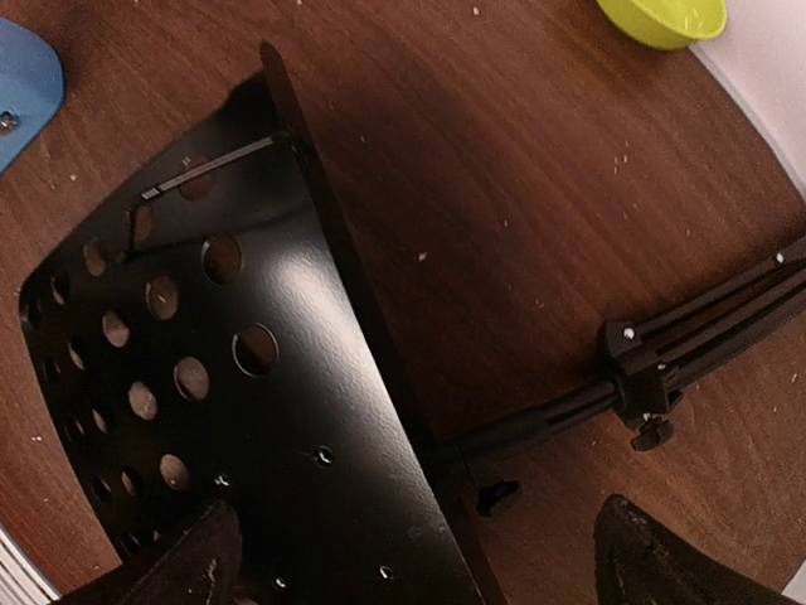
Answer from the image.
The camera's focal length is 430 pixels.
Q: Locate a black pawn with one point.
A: There isn't a black pawn in this view.
